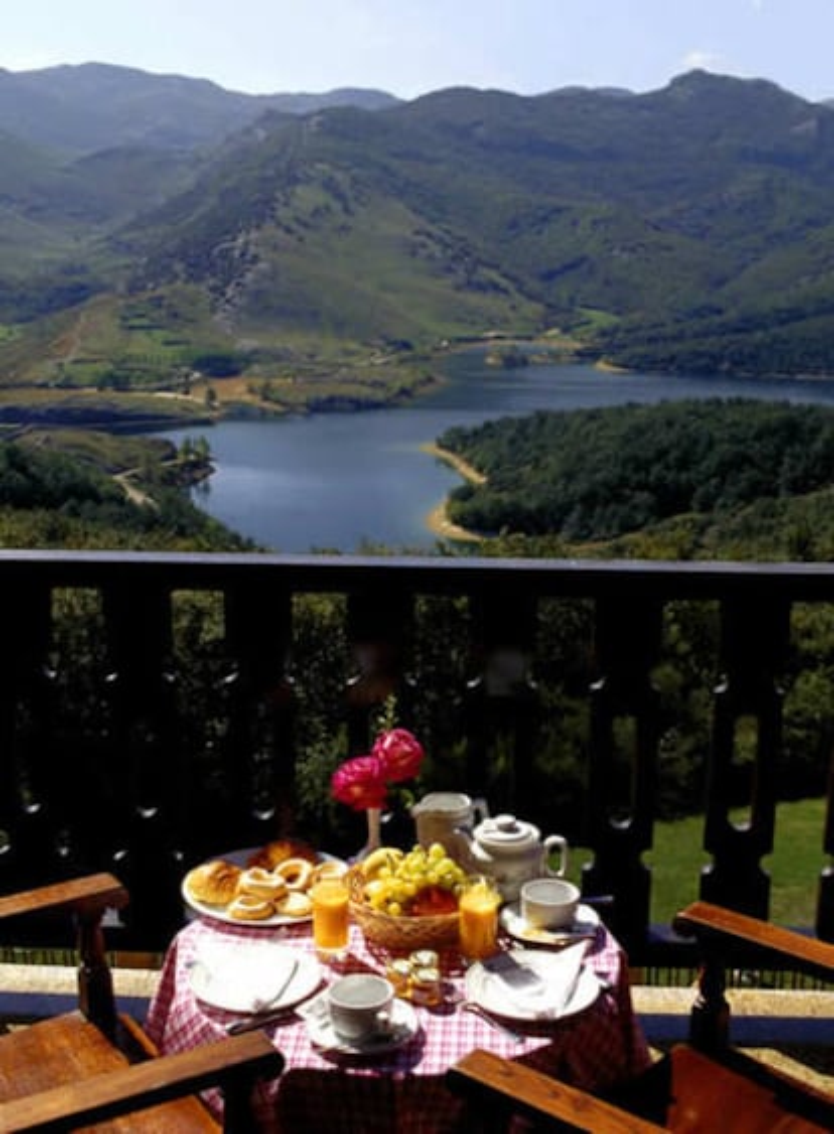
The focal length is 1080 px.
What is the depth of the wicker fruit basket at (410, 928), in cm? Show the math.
Edge pixels: (351, 900), (459, 944)
Physical span ~ 20.4 cm
Span in pixels = sqrt((459 - 351)**2 + (944 - 900)**2) = 117 px
Distance from the camera = focal length * physical span / span in pixels = 1080 * 20.4 / 117 = 188.3 cm
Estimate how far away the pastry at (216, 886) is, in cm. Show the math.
Edge pixels: (184, 883), (238, 883)
Physical span ~ 10.3 cm
Span in pixels = 238 - 184 = 54 px
Distance from the camera = focal length * physical span / span in pixels = 1080 * 10.3 / 54 = 206.0 cm
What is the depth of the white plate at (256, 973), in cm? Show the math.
Edge pixels: (189, 977), (323, 977)
Physical span ~ 22.9 cm
Span in pixels = 323 - 189 = 134 px
Distance from the camera = focal length * physical span / span in pixels = 1080 * 22.9 / 134 = 184.6 cm
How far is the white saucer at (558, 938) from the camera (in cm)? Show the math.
Edge pixels: (500, 925), (601, 925)
Physical span ~ 18.3 cm
Span in pixels = 601 - 500 = 101 px
Distance from the camera = focal length * physical span / span in pixels = 1080 * 18.3 / 101 = 195.7 cm
